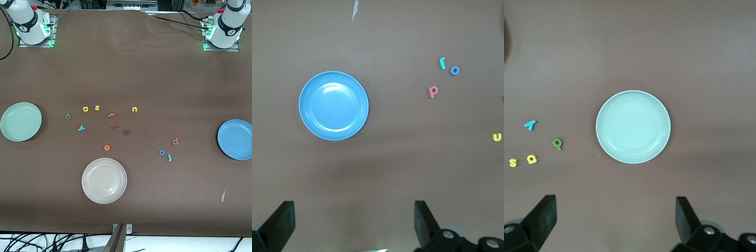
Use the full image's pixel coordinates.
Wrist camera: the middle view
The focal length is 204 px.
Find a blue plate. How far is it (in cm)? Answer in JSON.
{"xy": [333, 105], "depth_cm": 59.6}
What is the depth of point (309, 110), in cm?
59.2
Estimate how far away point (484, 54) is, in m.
0.584
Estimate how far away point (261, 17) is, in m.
0.551
